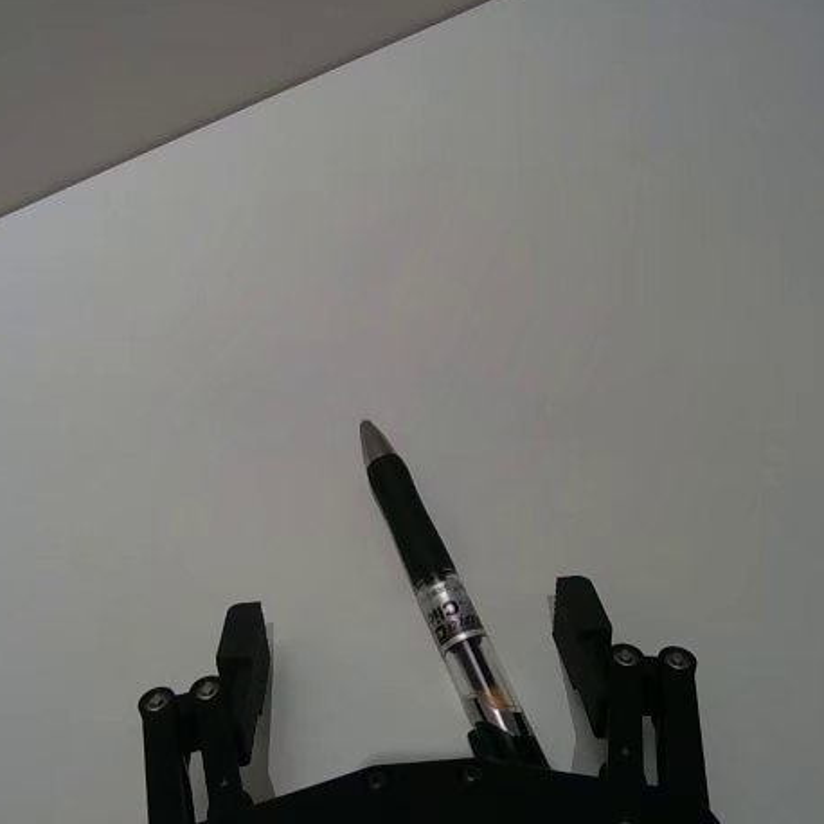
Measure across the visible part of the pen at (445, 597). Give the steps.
Real span ~ 1.3 cm
Edge pixels: (421, 608), (465, 588)
Span in pixels = sqrt((465 - 421)**2 + (608 - 588)**2) = 48 px
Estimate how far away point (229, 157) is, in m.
0.298
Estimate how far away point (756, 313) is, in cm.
23.9
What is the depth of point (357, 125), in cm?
30.4
